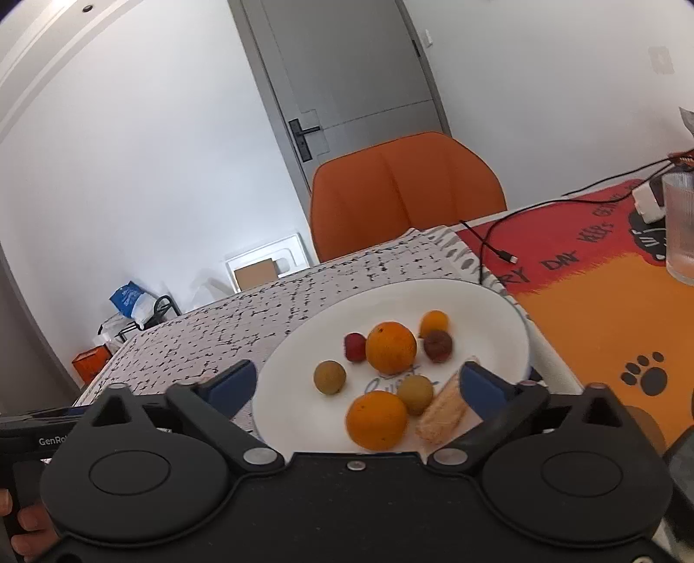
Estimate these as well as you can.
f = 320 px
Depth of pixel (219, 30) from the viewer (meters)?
It's roughly 1.230 meters from the lens.
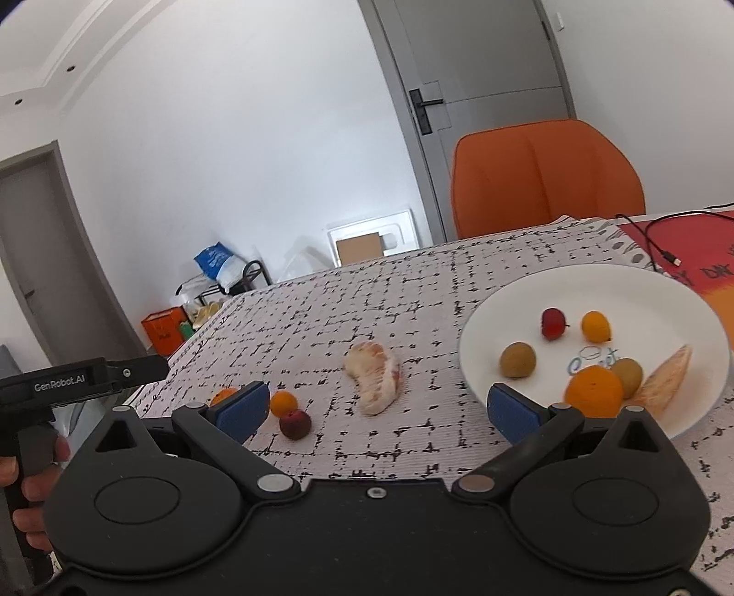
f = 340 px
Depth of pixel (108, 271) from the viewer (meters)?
It's roughly 2.087 meters from the lens.
